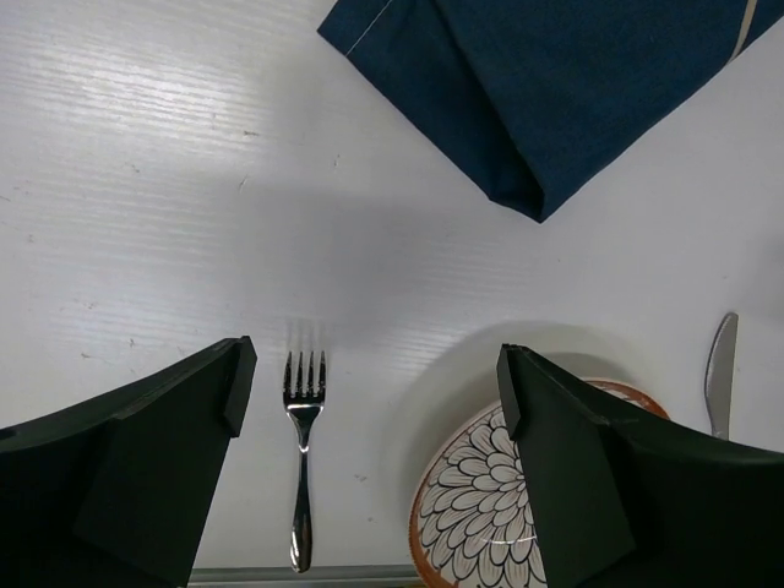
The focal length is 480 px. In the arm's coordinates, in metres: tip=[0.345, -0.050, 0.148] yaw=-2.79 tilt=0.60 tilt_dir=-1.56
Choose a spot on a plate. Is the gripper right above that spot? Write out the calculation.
Plate: pixel (472, 533)
Going straight down, the gripper lands at: (329, 254)
Gap right in the image: about 0.102 m
Gap up in the image: about -0.223 m
Image right, in the arm's axes = (cos(yaw), sin(yaw)) = (cos(-2.79), sin(-2.79)) = (-0.939, -0.344)
Image up, in the arm's axes = (-sin(yaw), cos(yaw)) = (0.344, -0.939)
Move = gap right * image right + gap up * image up = 0.102 * (-0.939, -0.344) + (-0.223) * (0.344, -0.939) = (-0.172, 0.174) m
Goal = tip + move = (0.345, -0.050) + (-0.172, 0.174) = (0.173, 0.124) m
Distance to move = sqrt((-0.172)^2 + 0.174^2) = 0.245 m
Lined up (within 0.02 m)? 0.245 >= 0.02, so no
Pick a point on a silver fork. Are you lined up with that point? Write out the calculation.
Silver fork: pixel (303, 404)
Going straight down, the gripper lands at: (329, 254)
Gap right in the image: about -0.019 m
Gap up in the image: about -0.096 m
Image right, in the arm's axes = (cos(yaw), sin(yaw)) = (cos(-2.79), sin(-2.79)) = (-0.939, -0.344)
Image up, in the arm's axes = (-sin(yaw), cos(yaw)) = (0.344, -0.939)
Move = gap right * image right + gap up * image up = -0.019 * (-0.939, -0.344) + (-0.096) * (0.344, -0.939) = (-0.015, 0.097) m
Goal = tip + move = (0.345, -0.050) + (-0.015, 0.097) = (0.330, 0.047) m
Distance to move = sqrt((-0.015)^2 + 0.097^2) = 0.098 m
Lined up (within 0.02 m)? 0.098 >= 0.02, so no
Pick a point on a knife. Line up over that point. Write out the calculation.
Knife: pixel (719, 370)
Going straight down, the gripper lands at: (329, 254)
Gap right in the image: about 0.300 m
Gap up in the image: about -0.106 m
Image right, in the arm's axes = (cos(yaw), sin(yaw)) = (cos(-2.79), sin(-2.79)) = (-0.939, -0.344)
Image up, in the arm's axes = (-sin(yaw), cos(yaw)) = (0.344, -0.939)
Move = gap right * image right + gap up * image up = 0.300 * (-0.939, -0.344) + (-0.106) * (0.344, -0.939) = (-0.318, -0.004) m
Goal = tip + move = (0.345, -0.050) + (-0.318, -0.004) = (0.027, -0.054) m
Distance to move = sqrt((-0.318)^2 + (-0.004)^2) = 0.318 m
Lined up already (within 0.02 m)? 0.318 >= 0.02, so no
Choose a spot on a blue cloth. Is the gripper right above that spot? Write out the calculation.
Blue cloth: pixel (532, 92)
Going straight down, the gripper lands at: (329, 254)
Gap right in the image: about 0.100 m
Gap up in the image: about 0.086 m
Image right, in the arm's axes = (cos(yaw), sin(yaw)) = (cos(-2.79), sin(-2.79)) = (-0.939, -0.344)
Image up, in the arm's axes = (-sin(yaw), cos(yaw)) = (0.344, -0.939)
Move = gap right * image right + gap up * image up = 0.100 * (-0.939, -0.344) + 0.086 * (0.344, -0.939) = (-0.064, -0.115) m
Goal = tip + move = (0.345, -0.050) + (-0.064, -0.115) = (0.281, -0.165) m
Distance to move = sqrt((-0.064)^2 + (-0.115)^2) = 0.132 m
Lined up (within 0.02 m)? 0.132 >= 0.02, so no
